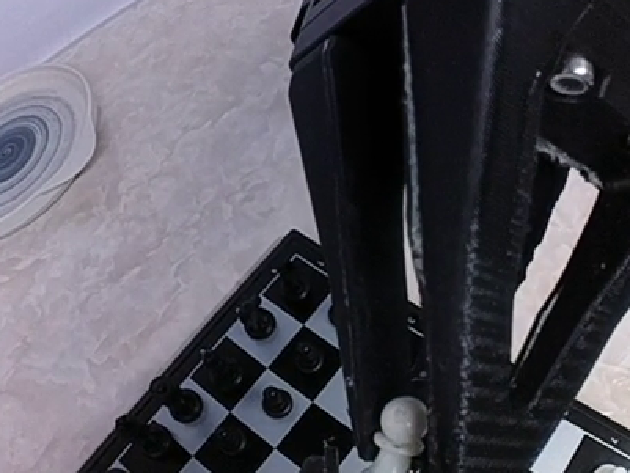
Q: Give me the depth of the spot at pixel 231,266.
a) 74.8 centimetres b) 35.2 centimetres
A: b) 35.2 centimetres
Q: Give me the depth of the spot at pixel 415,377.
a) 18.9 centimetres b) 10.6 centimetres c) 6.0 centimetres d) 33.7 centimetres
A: b) 10.6 centimetres
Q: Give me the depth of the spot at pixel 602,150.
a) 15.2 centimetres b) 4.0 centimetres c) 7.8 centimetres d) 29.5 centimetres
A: c) 7.8 centimetres
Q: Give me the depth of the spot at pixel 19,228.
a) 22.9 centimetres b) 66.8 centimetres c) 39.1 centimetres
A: c) 39.1 centimetres
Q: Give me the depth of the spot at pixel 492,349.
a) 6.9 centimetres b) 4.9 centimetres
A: a) 6.9 centimetres
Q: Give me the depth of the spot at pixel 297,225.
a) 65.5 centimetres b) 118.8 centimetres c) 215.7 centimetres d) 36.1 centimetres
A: d) 36.1 centimetres
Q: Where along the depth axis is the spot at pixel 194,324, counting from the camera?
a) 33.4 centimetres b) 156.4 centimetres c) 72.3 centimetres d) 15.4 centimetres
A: a) 33.4 centimetres
